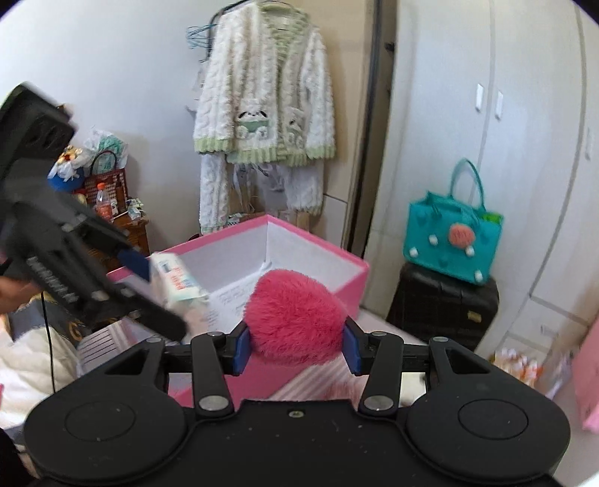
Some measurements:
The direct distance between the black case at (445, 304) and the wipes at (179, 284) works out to 81cm.
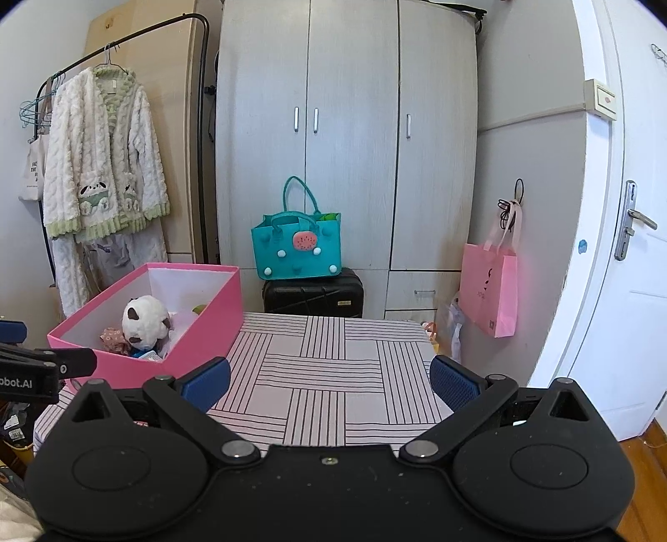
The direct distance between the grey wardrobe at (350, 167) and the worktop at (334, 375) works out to 89cm.
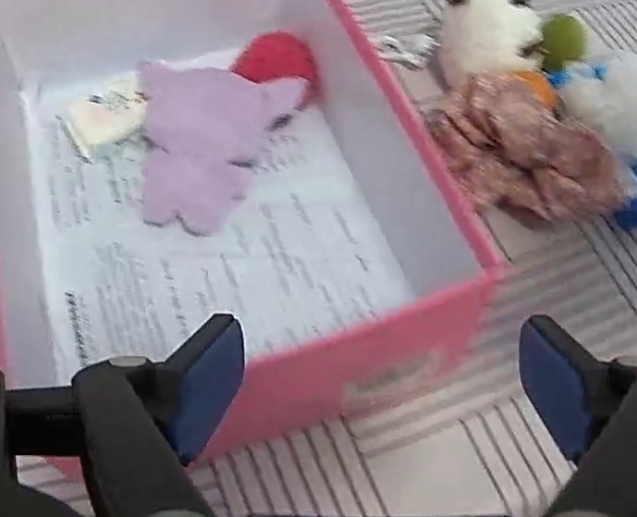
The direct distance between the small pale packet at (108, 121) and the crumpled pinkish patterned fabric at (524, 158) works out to 25cm.
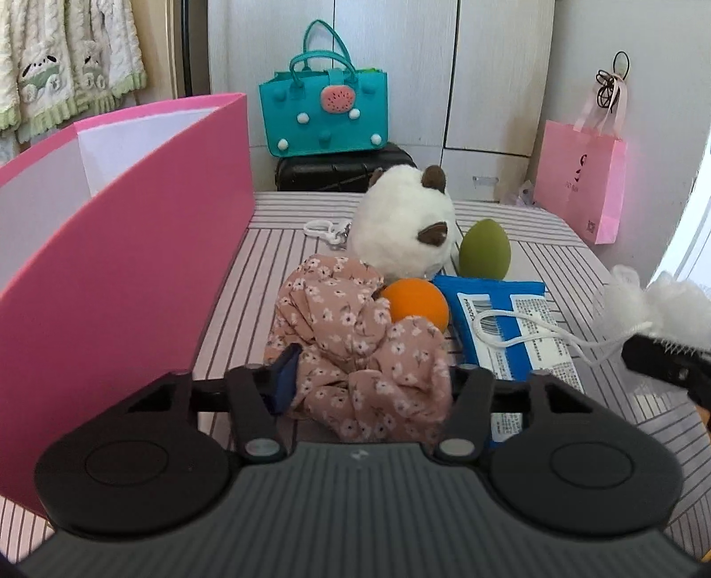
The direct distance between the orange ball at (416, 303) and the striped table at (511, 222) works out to 21cm.
